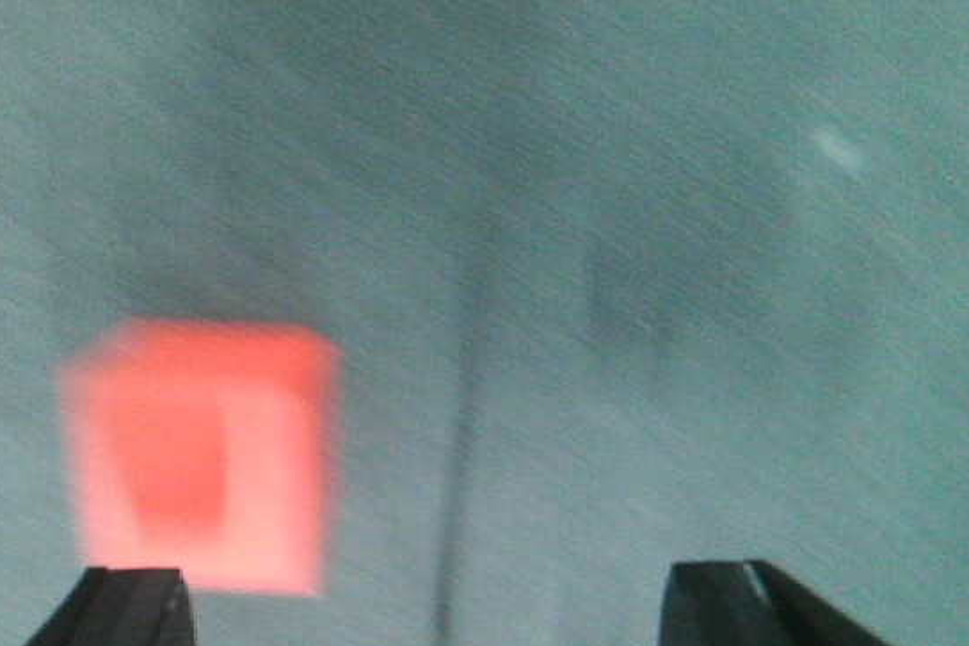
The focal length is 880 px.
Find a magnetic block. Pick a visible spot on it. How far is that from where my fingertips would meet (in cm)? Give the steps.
Where the fingertips would meet: at (415, 603), depth ~ 12.0 cm
Magnetic block: at (200, 426), depth ~ 15.6 cm
Forward = object depth - fingertip depth = 15.6 - 12.0 = 3.6 cm
Right of the fingertips ~ -3.8 cm
Down from the fingertips ~ -2.3 cm
Straight-line distance = sqrt(forward**2 + right**2 + down**2) = sqrt(3.6**2 + (-3.8)**2 + (-2.3)**2) = 5.7 cm
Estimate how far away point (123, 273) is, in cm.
15.9
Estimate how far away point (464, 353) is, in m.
0.16
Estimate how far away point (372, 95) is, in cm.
14.7
